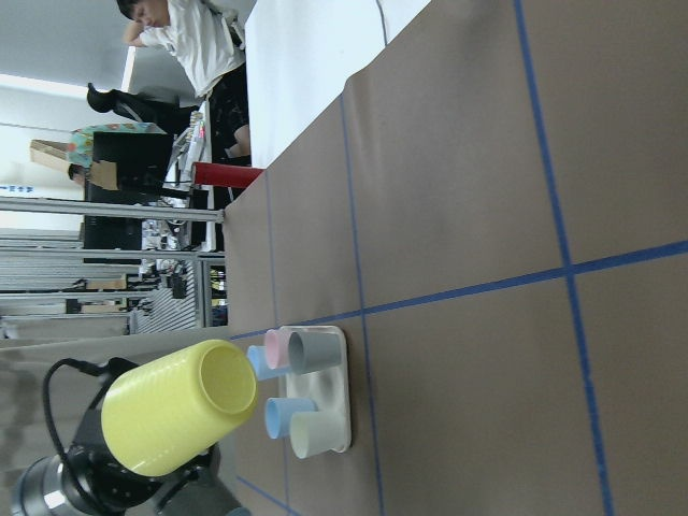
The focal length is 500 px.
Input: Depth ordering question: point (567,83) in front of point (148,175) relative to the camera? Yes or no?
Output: yes
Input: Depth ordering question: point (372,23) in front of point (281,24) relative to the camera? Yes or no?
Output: yes
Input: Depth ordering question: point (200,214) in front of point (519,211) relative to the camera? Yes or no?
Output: no
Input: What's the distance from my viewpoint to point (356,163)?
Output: approx. 854 mm
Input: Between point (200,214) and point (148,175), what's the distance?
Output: approx. 906 mm
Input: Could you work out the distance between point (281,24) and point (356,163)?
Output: approx. 805 mm
